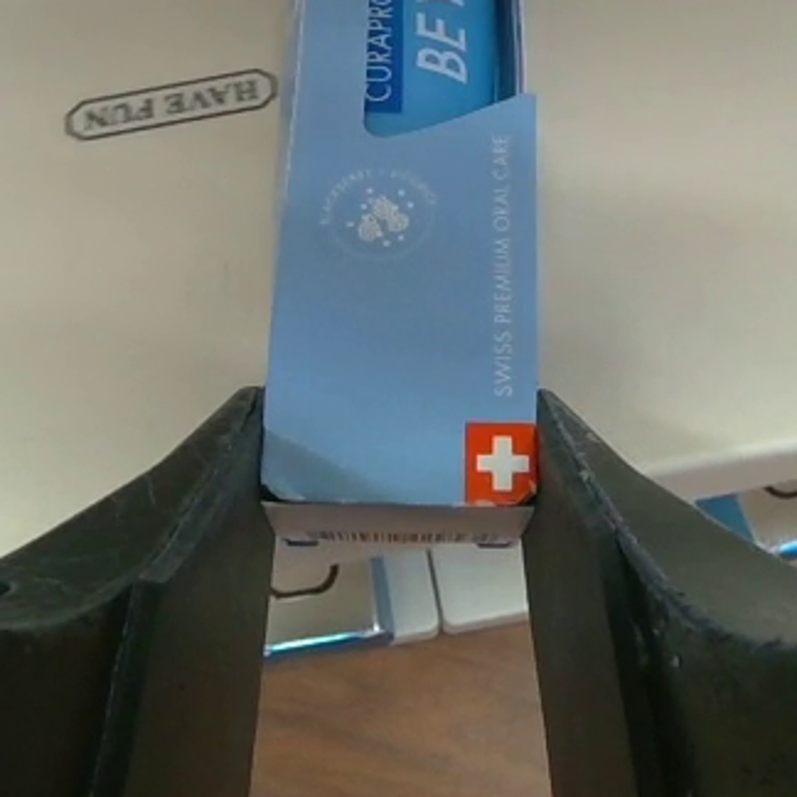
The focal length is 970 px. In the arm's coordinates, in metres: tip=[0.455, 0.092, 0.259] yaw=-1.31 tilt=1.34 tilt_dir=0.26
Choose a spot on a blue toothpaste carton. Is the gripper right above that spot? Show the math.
Blue toothpaste carton: at (402, 340)
Spot straight below the gripper: (399, 409)
Gap right in the picture ≈ 0.001 m
Gap up in the picture ≈ 0.003 m
Picture right, in the arm's axes = (cos(yaw), sin(yaw)) = (cos(-1.31), sin(-1.31)) = (0.258, -0.966)
Picture up, in the arm's axes = (-sin(yaw), cos(yaw)) = (0.966, 0.258)
Move = gap right * picture right + gap up * picture up = 0.001 * (0.258, -0.966) + 0.003 * (0.966, 0.258) = (0.003, 0.000) m
New position = tip + move = (0.455, 0.092) + (0.003, 0.000) = (0.458, 0.092) m
Distance to move = sqrt(0.003^2 + 0.000^2) = 0.003 m
Lined up (within 0.02 m)? 0.003 < 0.02, so yes
